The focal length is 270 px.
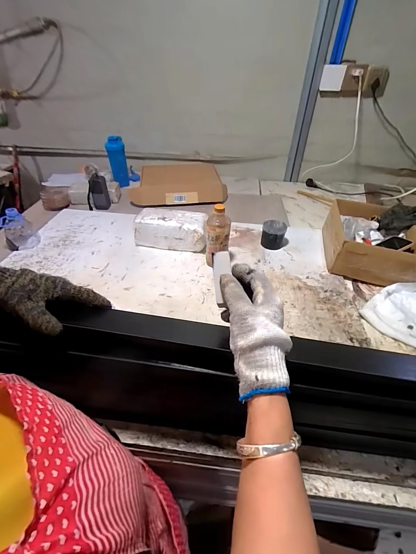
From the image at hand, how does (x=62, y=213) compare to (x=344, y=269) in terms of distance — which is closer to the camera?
(x=344, y=269)

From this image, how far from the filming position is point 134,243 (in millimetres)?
948

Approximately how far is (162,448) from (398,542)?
117.7 centimetres

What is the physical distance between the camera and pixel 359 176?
1422mm

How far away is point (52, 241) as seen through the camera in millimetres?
950

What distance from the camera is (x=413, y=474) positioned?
426mm

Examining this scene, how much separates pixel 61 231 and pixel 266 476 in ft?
3.478

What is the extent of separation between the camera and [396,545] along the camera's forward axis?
976 mm

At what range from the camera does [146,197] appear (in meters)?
1.196

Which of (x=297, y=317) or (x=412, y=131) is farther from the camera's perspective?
(x=412, y=131)

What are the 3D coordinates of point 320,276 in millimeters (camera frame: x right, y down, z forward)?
(347, -1, 821)

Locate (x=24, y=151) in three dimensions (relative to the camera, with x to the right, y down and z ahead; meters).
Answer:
(-1.152, -0.793, 1.670)

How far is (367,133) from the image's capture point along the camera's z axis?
3.930 ft

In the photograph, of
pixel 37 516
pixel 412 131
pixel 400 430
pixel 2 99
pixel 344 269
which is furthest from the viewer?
pixel 2 99

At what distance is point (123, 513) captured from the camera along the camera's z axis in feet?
0.706

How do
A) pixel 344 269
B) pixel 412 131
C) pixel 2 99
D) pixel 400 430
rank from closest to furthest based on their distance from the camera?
pixel 400 430 → pixel 344 269 → pixel 412 131 → pixel 2 99

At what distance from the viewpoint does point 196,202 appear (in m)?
1.201

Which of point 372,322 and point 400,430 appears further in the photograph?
point 372,322

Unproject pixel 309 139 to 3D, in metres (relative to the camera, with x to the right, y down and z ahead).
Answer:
(0.502, -0.678, 1.310)

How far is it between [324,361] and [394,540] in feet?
3.972

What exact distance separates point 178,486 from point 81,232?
2.883 ft

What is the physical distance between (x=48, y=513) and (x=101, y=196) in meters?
1.142

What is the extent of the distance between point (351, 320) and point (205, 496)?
0.553m
